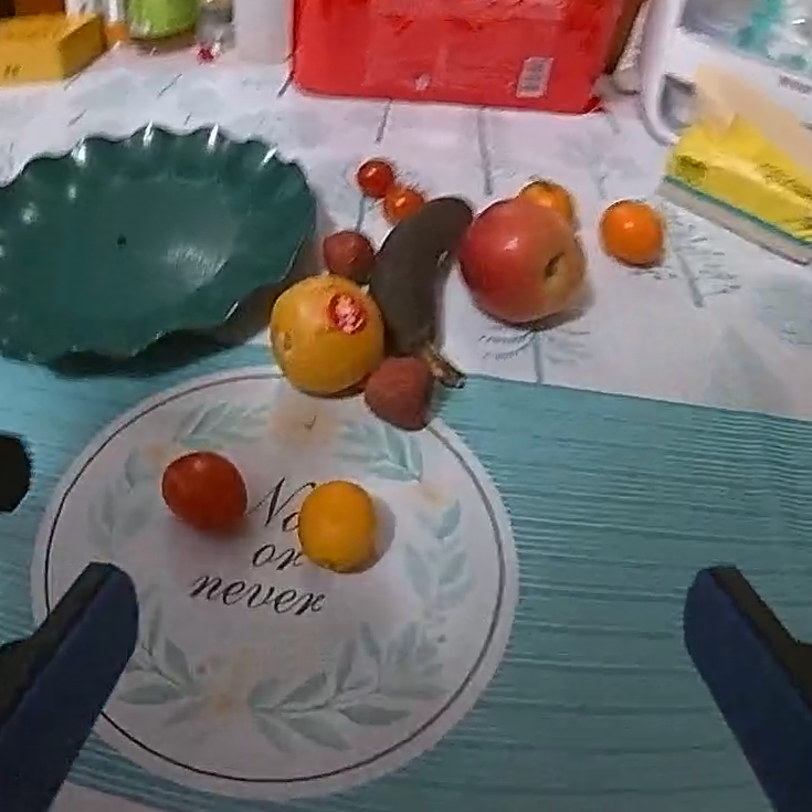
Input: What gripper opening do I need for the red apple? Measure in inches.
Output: 2.5 inches
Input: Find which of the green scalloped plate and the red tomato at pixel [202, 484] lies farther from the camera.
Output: the green scalloped plate
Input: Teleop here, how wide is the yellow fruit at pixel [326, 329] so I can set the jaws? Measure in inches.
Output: 2.1 inches
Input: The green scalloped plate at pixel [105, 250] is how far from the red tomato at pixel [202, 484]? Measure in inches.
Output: 8.0 inches
